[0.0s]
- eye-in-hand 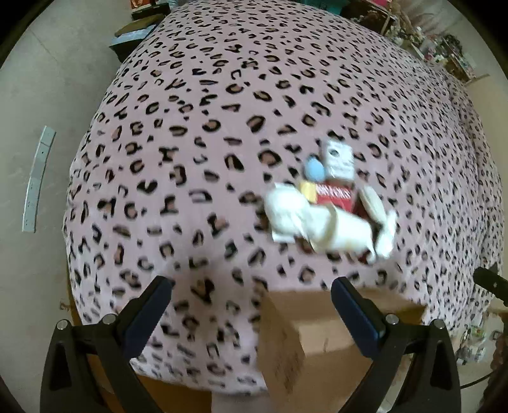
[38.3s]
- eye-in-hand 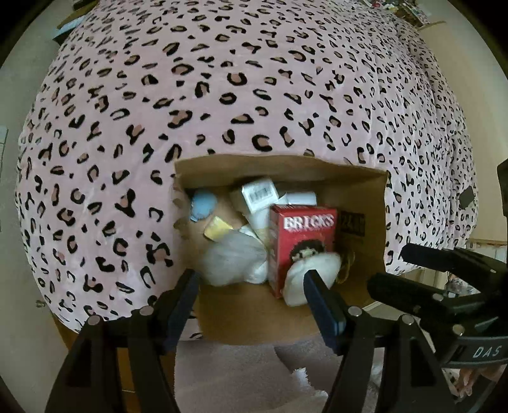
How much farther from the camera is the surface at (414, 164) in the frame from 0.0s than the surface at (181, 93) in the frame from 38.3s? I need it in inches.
2.4

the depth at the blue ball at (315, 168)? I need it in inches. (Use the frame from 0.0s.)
11.9

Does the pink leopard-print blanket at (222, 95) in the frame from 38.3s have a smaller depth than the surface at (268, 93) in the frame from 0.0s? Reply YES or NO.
YES

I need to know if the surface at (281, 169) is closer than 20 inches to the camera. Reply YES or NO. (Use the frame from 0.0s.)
YES

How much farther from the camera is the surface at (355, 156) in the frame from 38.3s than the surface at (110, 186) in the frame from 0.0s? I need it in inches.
2.0

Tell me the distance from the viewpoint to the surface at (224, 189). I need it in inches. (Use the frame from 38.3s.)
10.8

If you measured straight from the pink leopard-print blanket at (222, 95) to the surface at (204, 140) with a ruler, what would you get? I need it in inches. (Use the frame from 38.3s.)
3.5

